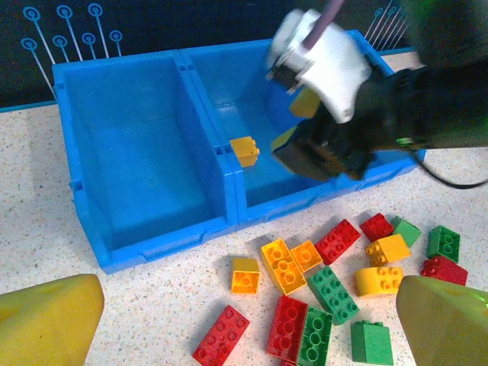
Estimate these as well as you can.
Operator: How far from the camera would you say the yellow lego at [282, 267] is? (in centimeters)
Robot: Approximately 37.3 centimeters
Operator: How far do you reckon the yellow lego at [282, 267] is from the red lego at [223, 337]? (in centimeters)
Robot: Approximately 10.9 centimeters
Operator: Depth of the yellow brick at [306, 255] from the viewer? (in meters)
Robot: Approximately 0.382 meters
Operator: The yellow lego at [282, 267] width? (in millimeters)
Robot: Approximately 36 millimeters
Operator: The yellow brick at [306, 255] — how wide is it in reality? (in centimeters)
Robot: Approximately 3.0 centimeters
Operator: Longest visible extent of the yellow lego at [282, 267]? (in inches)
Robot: Approximately 2.5 inches
